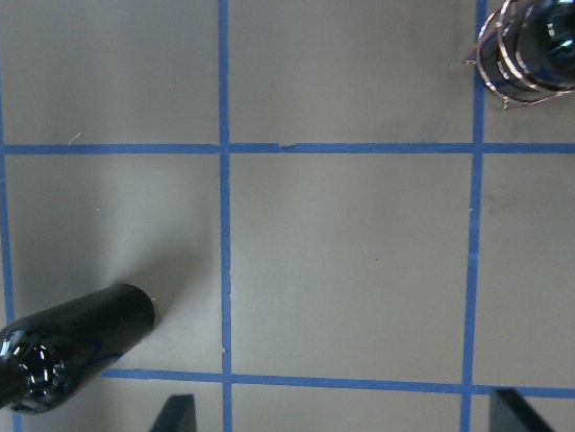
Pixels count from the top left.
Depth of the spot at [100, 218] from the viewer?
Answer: 50.8 cm
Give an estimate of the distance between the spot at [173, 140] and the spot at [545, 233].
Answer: 37.4 cm
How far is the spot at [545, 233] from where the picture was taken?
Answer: 44.9 cm
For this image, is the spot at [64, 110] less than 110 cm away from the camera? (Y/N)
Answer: Y
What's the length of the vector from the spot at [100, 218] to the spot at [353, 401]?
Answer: 32.2 cm
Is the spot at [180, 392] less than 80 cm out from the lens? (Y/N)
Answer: Y
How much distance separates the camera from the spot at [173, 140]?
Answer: 48.9 cm
